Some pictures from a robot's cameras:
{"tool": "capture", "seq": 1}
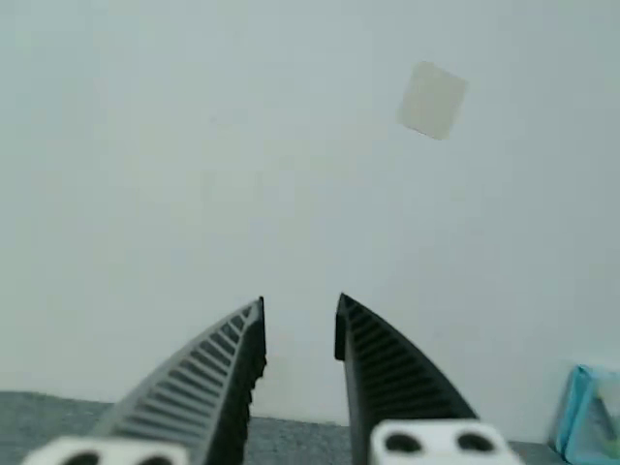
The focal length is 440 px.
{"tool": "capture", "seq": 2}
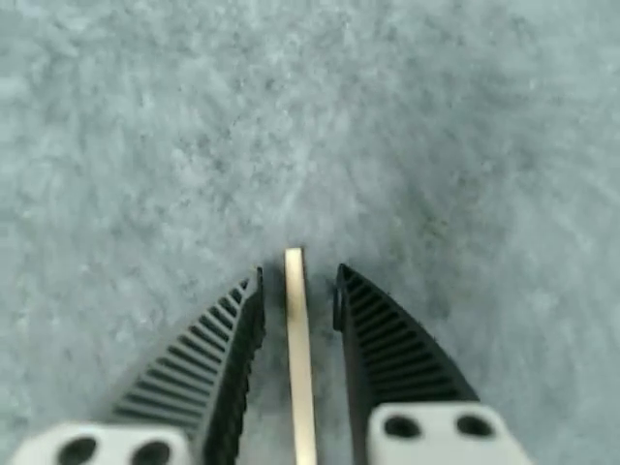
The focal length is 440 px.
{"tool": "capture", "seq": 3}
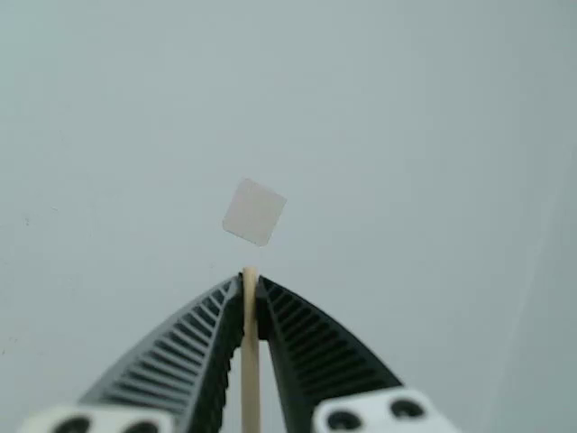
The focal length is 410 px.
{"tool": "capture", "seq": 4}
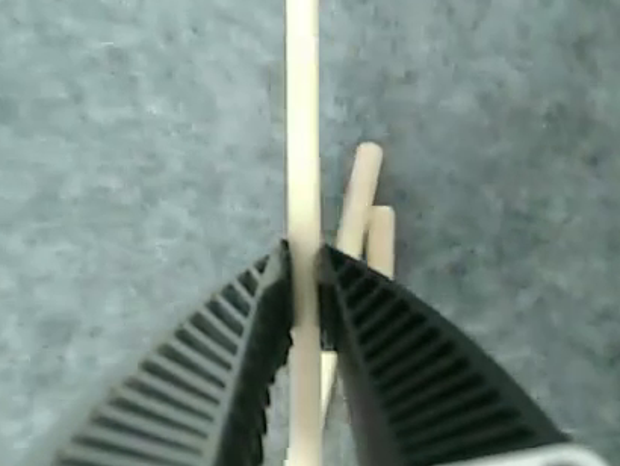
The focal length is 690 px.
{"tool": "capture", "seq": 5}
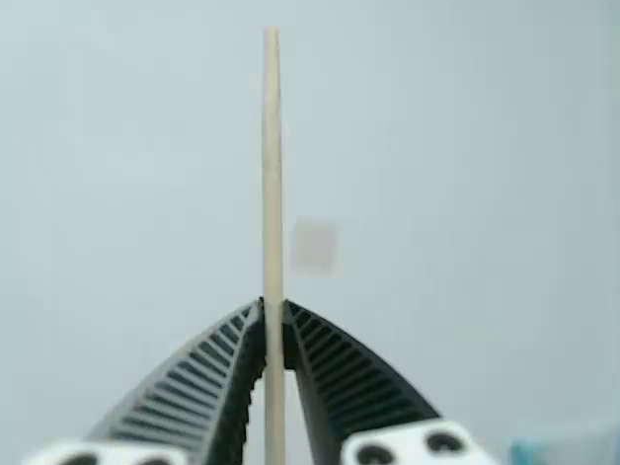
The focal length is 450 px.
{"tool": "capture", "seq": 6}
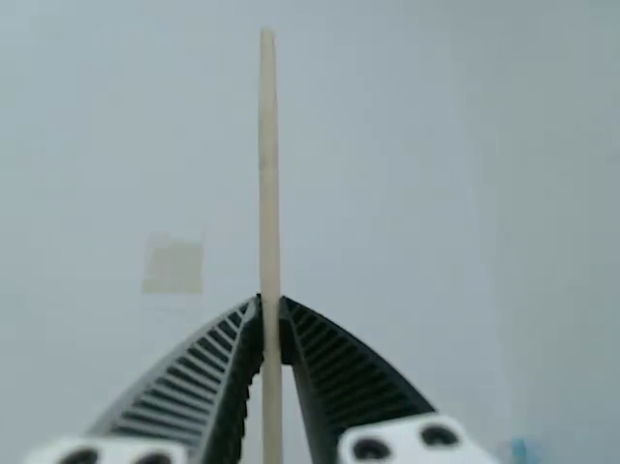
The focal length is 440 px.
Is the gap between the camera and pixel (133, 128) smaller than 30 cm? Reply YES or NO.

NO

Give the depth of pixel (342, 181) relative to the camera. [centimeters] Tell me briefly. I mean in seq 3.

It's about 43.1 cm away.

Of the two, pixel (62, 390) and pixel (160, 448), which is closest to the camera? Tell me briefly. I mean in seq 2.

Pixel (160, 448) is in front.

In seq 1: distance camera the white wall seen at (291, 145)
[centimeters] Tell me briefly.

Approximately 41.8 cm.

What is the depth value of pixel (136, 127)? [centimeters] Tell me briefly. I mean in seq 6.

I'd estimate 44.6 cm.

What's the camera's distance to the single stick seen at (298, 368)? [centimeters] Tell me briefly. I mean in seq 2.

Depth: 13.8 cm.

